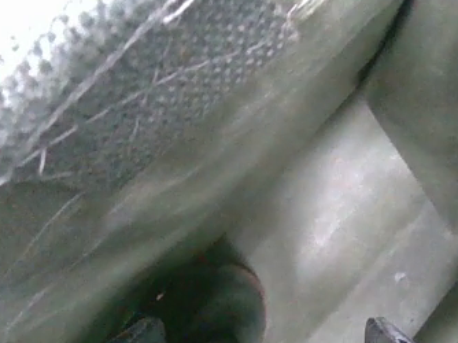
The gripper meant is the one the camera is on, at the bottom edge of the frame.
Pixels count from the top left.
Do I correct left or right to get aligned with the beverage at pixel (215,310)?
left
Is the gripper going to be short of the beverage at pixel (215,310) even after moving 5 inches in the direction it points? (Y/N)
N
